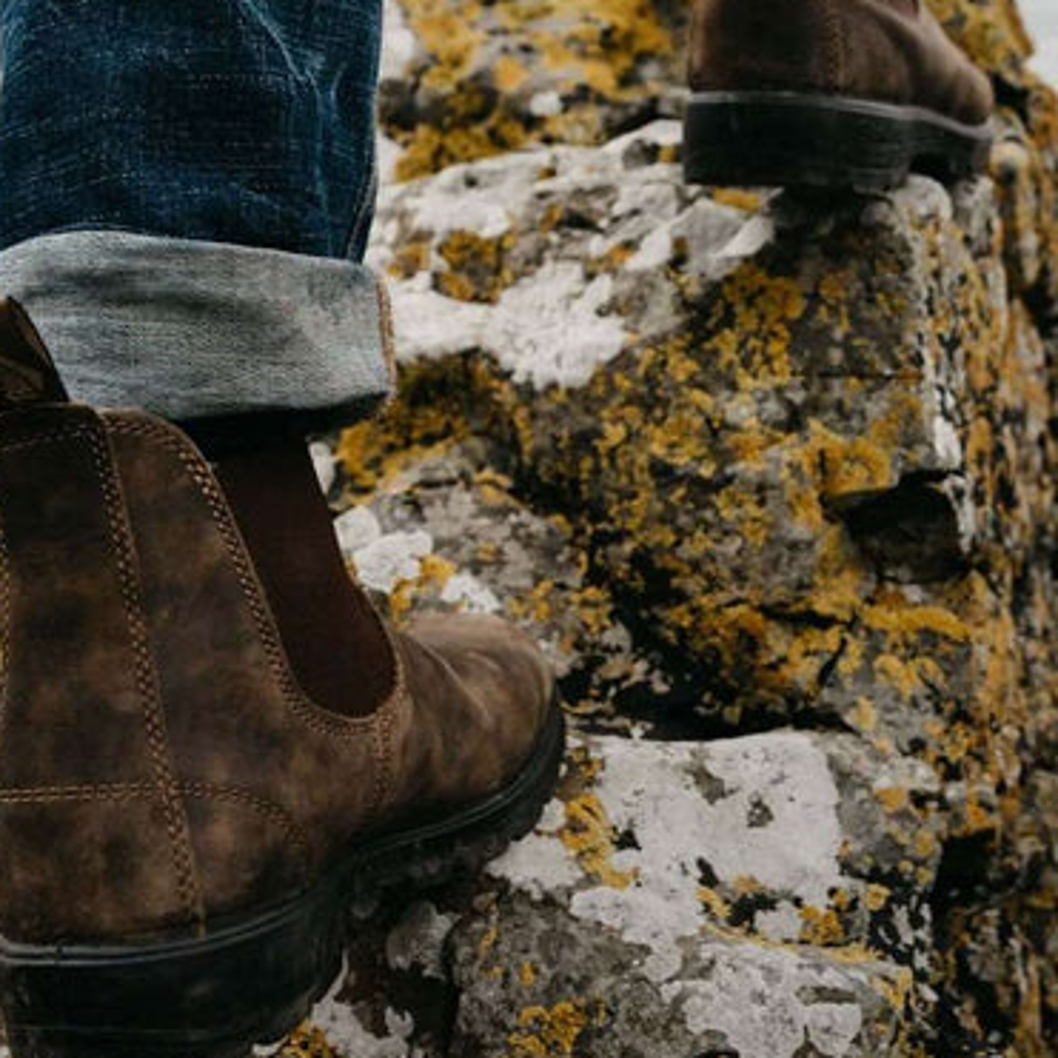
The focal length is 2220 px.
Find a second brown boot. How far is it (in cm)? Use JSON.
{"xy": [206, 737], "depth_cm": 62.0}
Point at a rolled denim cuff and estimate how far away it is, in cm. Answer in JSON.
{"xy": [203, 326], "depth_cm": 58.4}
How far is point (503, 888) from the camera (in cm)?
71.7
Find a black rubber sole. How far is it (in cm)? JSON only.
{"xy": [246, 953], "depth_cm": 61.7}
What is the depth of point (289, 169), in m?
0.591
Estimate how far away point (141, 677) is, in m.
0.611
